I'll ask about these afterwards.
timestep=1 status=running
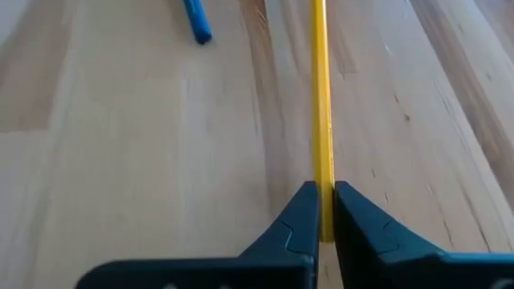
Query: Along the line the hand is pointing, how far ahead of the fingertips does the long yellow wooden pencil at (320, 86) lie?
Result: 3.2 cm
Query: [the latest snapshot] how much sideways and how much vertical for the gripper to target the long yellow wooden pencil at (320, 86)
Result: Left by 0.2 cm, then up by 3.4 cm
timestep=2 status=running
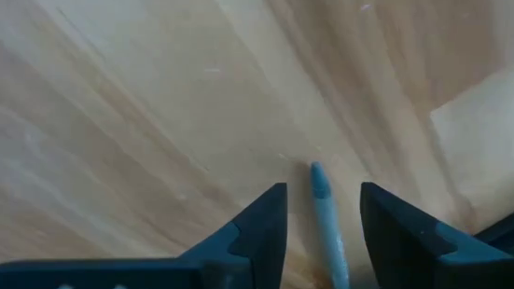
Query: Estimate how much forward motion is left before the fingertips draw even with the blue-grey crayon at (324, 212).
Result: 1.6 cm
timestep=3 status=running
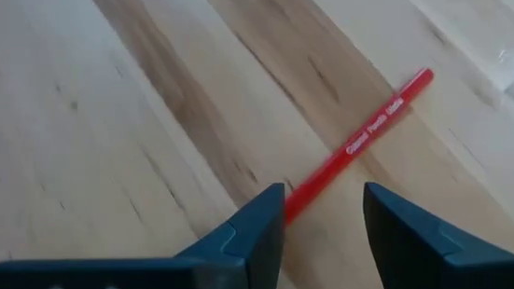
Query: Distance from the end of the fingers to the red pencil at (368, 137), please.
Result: 3.5 cm
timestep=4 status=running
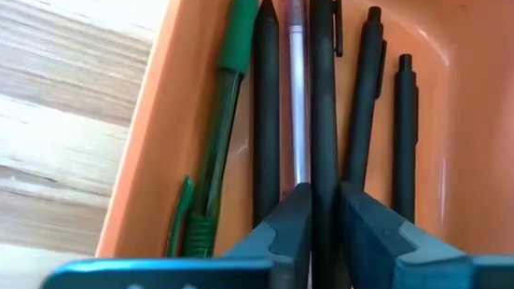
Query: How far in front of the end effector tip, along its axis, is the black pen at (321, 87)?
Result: 1.5 cm
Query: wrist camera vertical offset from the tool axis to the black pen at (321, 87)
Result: Up by 3.6 cm
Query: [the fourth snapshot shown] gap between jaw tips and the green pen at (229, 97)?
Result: 5.0 cm
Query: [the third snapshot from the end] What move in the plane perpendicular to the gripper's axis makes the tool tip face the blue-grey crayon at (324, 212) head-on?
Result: Left by 0.0 cm, then down by 1.8 cm
